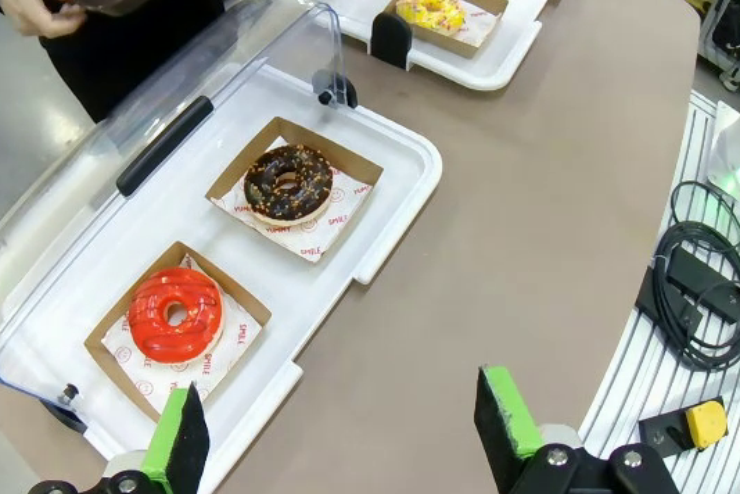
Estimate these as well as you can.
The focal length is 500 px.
Q1. Suppose an object were set at the exact midpoint of the red-iced donut at pixel (x=169, y=344) and the chocolate donut at pixel (x=287, y=185). Would it show up right of the red-iced donut at pixel (x=169, y=344) in the image?
A1. yes

Q2. From the camera's own point of view, is the cardboard tray at pixel (x=172, y=256) toward its left or right?
A2. left

Q3. For someone standing behind the camera and facing the same way, is the chocolate donut at pixel (x=287, y=185) to their right or left of the red-iced donut at pixel (x=169, y=344)?
A3. right

